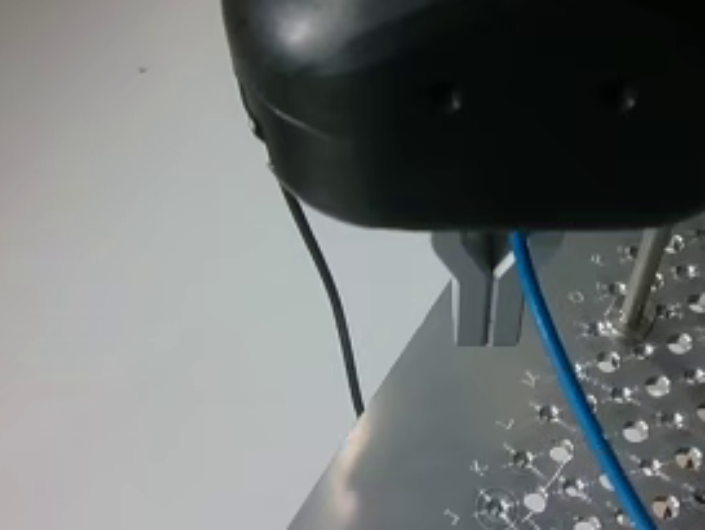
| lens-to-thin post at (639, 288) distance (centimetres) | 27.3 |
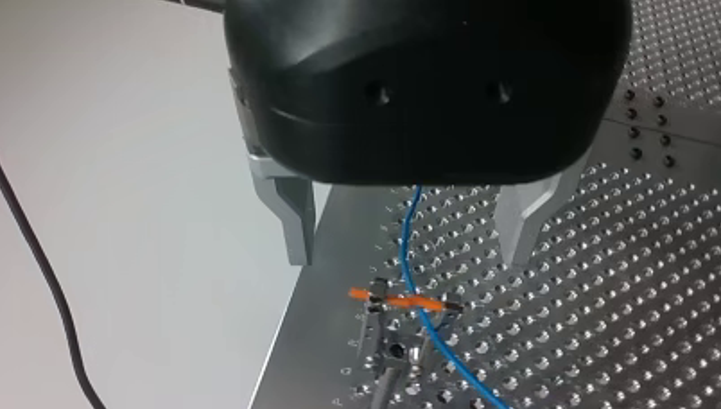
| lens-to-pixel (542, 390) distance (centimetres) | 34.6 |
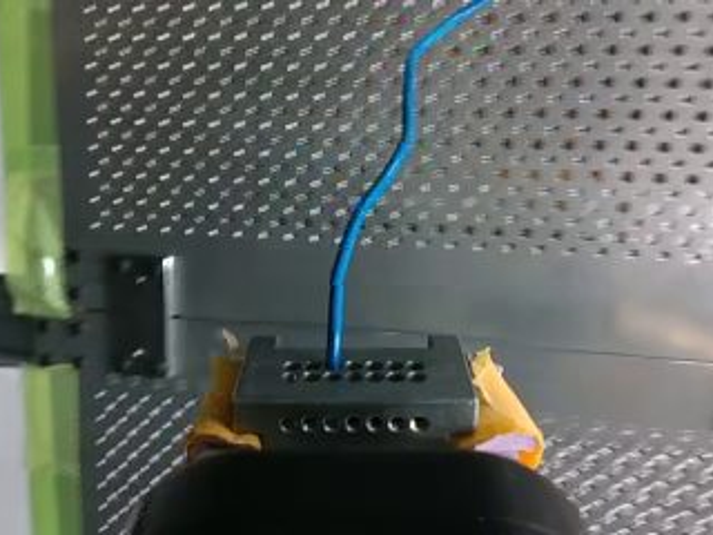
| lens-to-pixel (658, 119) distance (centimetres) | 44.2 |
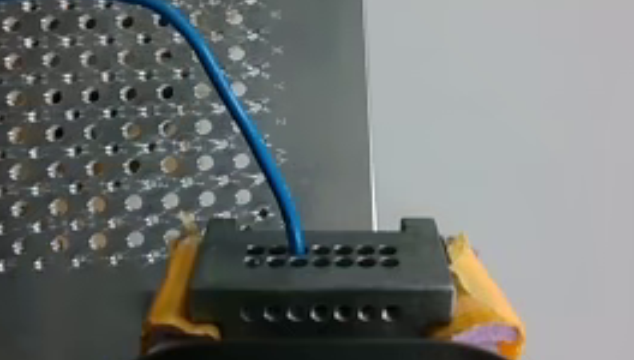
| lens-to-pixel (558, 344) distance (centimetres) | 43.2 |
